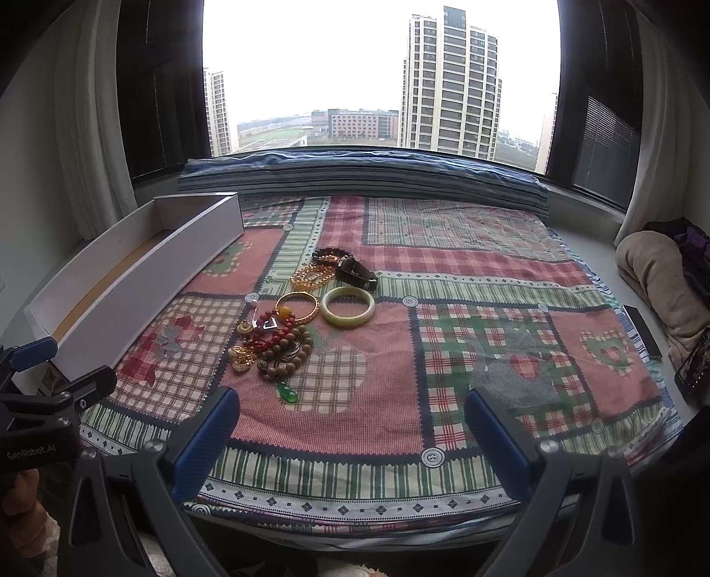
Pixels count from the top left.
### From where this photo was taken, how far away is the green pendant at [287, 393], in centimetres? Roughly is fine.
Roughly 29 centimetres from the viewpoint.

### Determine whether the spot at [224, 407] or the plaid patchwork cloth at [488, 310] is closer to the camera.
That's the spot at [224, 407].

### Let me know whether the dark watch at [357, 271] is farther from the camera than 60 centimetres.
No.

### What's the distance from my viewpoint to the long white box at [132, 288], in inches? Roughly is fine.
Its depth is about 12 inches.

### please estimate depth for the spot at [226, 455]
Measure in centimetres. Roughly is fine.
Depth: 22 centimetres.

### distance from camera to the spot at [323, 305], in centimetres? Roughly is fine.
Estimated at 39 centimetres.

